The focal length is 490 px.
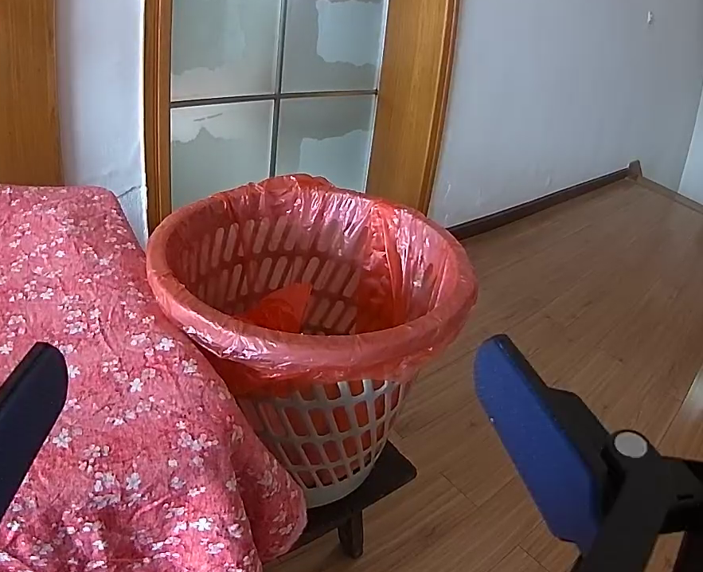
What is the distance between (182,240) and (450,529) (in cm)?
84.8

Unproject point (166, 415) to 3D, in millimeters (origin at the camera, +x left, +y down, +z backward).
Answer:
(102, 77, -263)

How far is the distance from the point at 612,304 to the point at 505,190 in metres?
0.716

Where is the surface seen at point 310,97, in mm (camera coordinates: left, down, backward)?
(132, -636, -1580)

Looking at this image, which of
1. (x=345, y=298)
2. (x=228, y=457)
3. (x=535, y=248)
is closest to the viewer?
(x=228, y=457)

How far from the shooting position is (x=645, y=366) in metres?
1.492

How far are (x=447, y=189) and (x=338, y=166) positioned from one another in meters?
0.425

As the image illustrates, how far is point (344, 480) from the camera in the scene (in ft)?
1.551

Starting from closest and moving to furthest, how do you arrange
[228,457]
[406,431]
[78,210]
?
[228,457]
[78,210]
[406,431]

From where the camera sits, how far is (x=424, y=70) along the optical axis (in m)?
1.527

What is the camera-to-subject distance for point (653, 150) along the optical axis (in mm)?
3516

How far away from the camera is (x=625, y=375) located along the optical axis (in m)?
1.439

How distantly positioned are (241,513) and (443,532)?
0.807 metres

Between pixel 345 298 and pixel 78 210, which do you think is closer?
pixel 78 210

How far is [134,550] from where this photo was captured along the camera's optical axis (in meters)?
0.258

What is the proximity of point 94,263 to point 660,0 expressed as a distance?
149.95 inches

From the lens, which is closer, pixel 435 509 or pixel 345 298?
pixel 345 298

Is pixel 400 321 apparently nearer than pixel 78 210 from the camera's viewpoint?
No

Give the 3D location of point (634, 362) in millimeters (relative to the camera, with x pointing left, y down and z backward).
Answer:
(-993, 300, -1502)

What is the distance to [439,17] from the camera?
140.7 cm

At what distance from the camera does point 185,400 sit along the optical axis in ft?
0.898

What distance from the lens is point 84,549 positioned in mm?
225

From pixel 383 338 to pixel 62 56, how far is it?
0.902m
